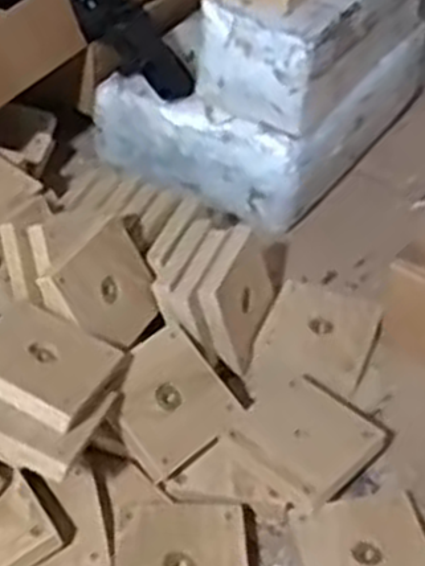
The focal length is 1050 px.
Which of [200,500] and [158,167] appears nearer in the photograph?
[200,500]

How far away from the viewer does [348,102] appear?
3.149ft

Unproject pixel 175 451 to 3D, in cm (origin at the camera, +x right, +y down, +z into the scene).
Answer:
(-2.5, 11.3, 72.9)

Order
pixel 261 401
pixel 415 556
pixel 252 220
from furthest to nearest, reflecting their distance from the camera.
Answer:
pixel 252 220
pixel 261 401
pixel 415 556

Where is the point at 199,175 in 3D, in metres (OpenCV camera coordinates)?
(-0.012, -0.097, 0.940)

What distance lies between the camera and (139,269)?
0.789 m

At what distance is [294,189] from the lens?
0.916 meters

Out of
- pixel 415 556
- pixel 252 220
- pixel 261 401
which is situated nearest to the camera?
pixel 415 556

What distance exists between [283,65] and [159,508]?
0.366 metres

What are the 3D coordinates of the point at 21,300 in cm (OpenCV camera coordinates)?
(-13.2, 1.2, 73.4)

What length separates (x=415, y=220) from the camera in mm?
995

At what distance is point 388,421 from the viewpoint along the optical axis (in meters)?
0.793

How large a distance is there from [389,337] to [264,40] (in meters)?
0.261

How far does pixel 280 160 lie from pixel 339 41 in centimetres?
11.4

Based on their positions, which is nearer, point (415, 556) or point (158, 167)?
point (415, 556)

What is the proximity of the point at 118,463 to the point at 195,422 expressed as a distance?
0.199 ft

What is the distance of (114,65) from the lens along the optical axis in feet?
3.059

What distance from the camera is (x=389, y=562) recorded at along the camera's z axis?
692 mm

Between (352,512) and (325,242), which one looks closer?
(352,512)

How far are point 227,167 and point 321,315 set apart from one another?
163mm

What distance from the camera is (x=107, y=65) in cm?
93.9

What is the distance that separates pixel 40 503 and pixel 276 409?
185mm

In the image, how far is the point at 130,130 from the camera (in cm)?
94.4
